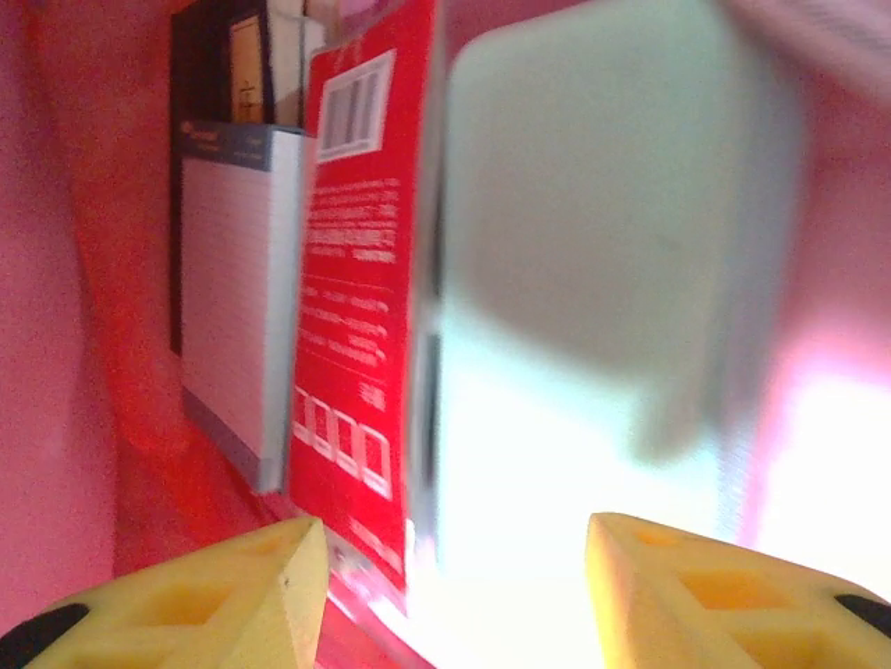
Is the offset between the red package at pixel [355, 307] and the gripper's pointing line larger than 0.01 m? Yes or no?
yes

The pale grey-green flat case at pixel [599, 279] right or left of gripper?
right

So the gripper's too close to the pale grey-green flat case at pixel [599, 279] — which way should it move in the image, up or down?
down

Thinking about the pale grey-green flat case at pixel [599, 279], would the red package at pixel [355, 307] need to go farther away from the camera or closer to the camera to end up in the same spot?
closer

